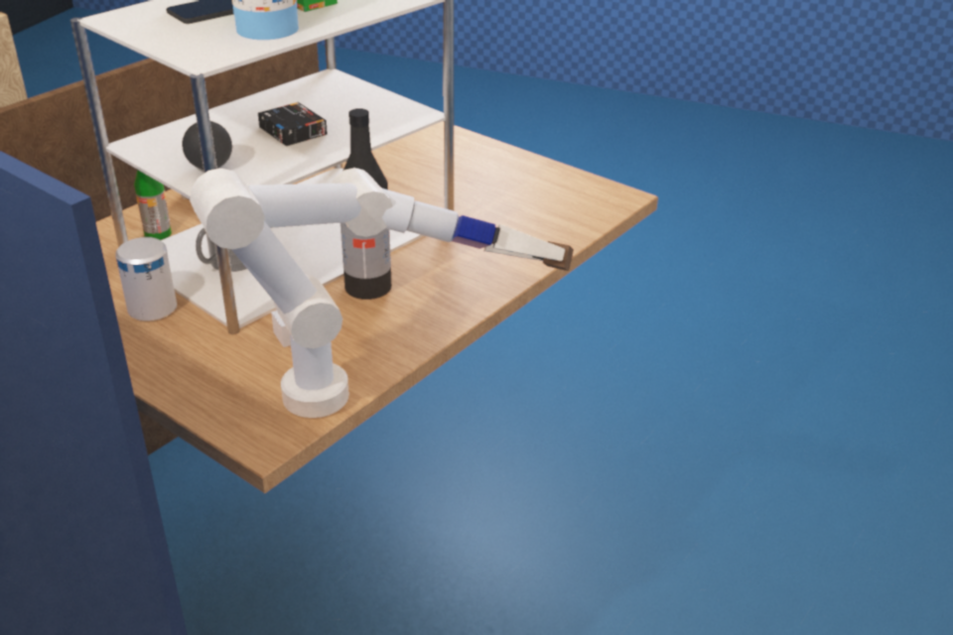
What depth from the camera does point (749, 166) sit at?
371.6cm

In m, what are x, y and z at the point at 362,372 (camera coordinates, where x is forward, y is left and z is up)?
(1.499, 0.163, -0.079)

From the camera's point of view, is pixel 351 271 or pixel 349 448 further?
pixel 349 448

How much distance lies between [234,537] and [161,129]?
3.095ft

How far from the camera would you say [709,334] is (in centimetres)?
286.1

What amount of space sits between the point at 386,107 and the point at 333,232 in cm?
23.4

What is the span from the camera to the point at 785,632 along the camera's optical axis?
2.04 meters

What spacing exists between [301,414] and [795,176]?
269.8cm

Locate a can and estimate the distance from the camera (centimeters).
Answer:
(146,279), 155.0 centimeters

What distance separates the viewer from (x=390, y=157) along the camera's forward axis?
6.801ft

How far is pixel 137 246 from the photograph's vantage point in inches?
61.62

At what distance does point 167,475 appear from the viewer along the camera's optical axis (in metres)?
2.38

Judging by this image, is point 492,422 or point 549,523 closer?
point 549,523

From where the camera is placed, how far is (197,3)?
5.108 ft

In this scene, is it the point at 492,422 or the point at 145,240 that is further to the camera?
the point at 492,422

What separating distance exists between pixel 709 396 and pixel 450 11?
136.7cm

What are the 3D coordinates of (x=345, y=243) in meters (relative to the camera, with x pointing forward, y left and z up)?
(1.609, 0.201, 0.114)

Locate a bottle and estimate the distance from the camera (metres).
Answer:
(152,206), 1.757 metres

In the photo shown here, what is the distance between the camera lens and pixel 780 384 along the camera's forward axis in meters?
2.68
